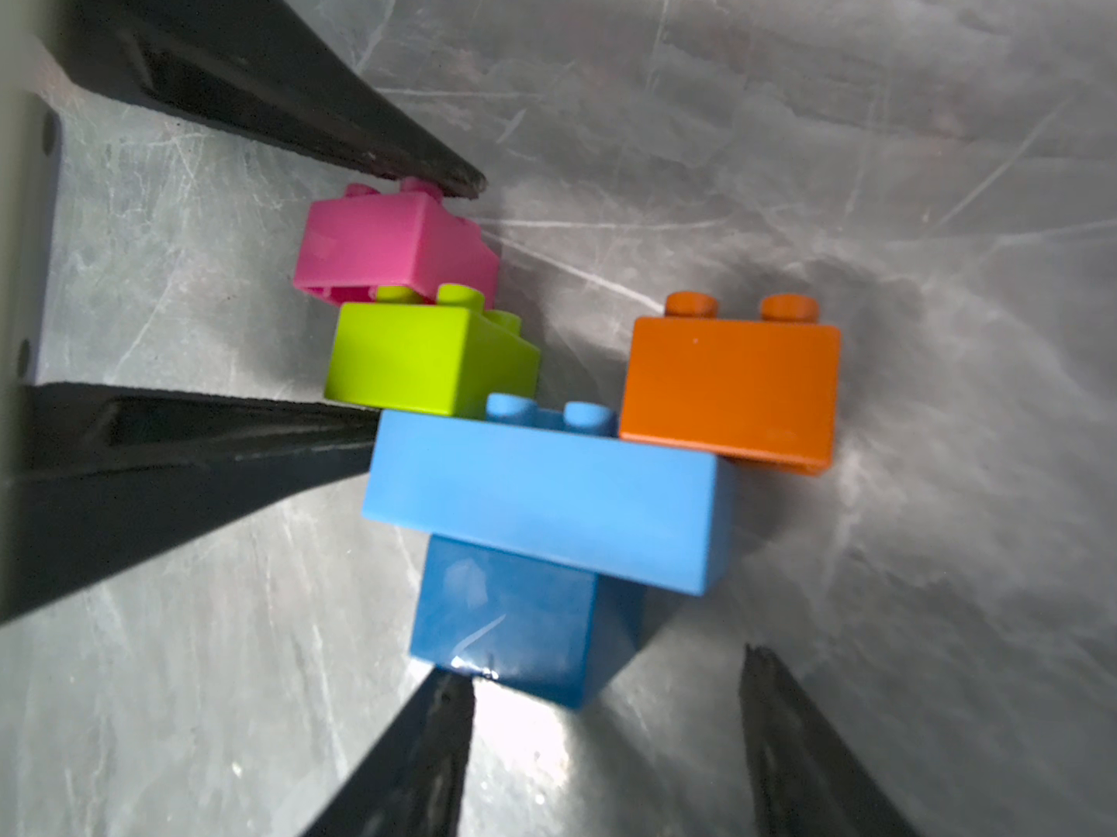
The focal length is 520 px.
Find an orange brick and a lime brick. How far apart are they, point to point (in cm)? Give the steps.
Orange brick: pixel (730, 380), depth ≈ 7.9 cm
Lime brick: pixel (428, 357), depth ≈ 9.4 cm
Offset in the image plane ≈ 5.1 cm
Depth offset = 9.4 - 7.9 = 1.5 cm
Straight-line distance = sqrt(offset in the image plane^2 + depth offset^2) = sqrt(5.1^2 + 1.5^2) = 5.3 cm
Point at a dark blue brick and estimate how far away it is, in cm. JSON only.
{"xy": [507, 623], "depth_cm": 8.0}
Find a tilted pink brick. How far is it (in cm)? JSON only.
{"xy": [395, 253], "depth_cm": 10.1}
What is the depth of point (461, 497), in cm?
8.5
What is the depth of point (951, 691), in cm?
8.6
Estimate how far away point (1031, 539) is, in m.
0.09
